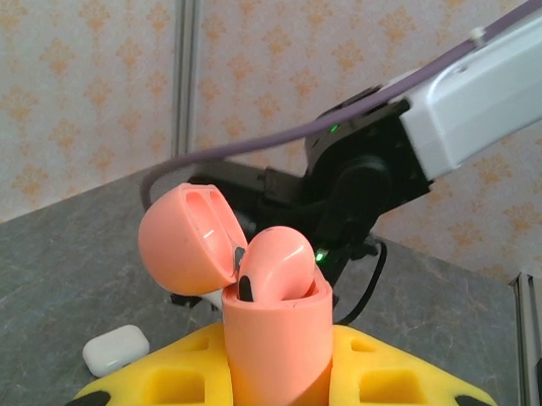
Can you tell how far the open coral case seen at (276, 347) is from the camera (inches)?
It's about 2.6 in away.
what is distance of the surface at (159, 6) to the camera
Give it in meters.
Its depth is about 0.744 m.
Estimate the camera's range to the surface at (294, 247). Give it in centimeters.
Close to 7.6 cm.
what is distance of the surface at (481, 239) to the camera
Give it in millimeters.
684 mm.
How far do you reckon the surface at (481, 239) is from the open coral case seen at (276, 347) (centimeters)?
Just about 71.9 cm.
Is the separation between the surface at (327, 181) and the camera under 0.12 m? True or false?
false
